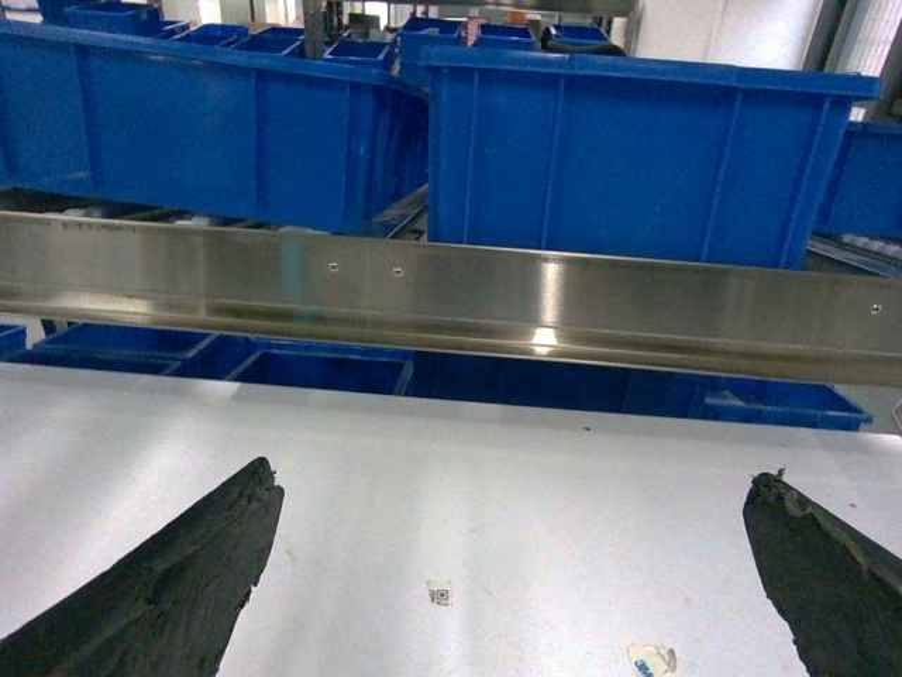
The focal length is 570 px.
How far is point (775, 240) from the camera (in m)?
0.480
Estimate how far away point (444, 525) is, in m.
0.452
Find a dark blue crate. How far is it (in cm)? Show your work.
Position in the image: (274, 120)
Endpoints: (197, 211), (220, 49)
Size in pixels = √((220 − 197)² + (211 − 49)²) = 164 px
True size ≈ 16.9 cm
Distance from the camera = focal length × true size / size in pixels = 570 × 16.9 / 164 = 58.7 cm
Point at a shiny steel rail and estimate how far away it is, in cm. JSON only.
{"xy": [634, 316], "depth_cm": 45.0}
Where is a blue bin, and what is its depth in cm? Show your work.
Position in the image: (646, 158)
Endpoints: (431, 142), (828, 172)
Size in pixels = √((828 − 431)² + (172 − 142)²) = 398 px
True size ≈ 32.0 cm
Distance from the camera = focal length × true size / size in pixels = 570 × 32.0 / 398 = 45.8 cm
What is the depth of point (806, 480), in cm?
53.5
